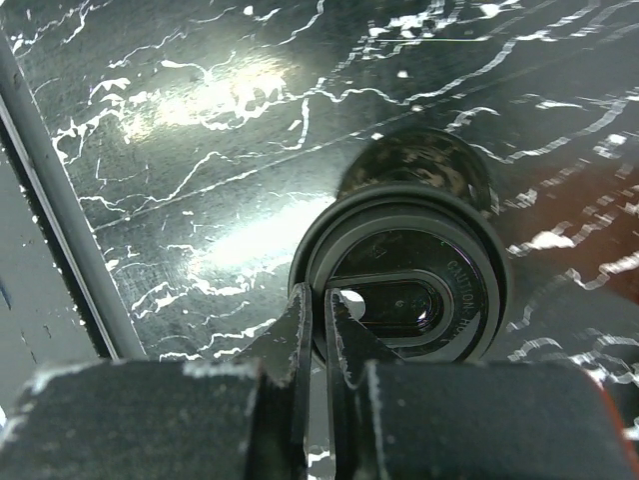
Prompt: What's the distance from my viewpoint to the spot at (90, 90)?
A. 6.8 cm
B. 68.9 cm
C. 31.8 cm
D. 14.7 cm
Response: C.

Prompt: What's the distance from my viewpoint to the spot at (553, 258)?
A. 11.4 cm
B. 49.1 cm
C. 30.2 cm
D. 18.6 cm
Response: C.

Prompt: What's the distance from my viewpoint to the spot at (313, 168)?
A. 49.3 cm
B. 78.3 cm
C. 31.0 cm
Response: C.

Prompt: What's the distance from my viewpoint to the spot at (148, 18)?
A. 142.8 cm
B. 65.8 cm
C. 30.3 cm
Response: C.

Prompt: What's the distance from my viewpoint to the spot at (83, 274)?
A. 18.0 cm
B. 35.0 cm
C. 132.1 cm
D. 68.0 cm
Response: B.

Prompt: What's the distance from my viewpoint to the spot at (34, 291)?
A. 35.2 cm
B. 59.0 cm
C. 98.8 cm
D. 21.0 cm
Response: A.

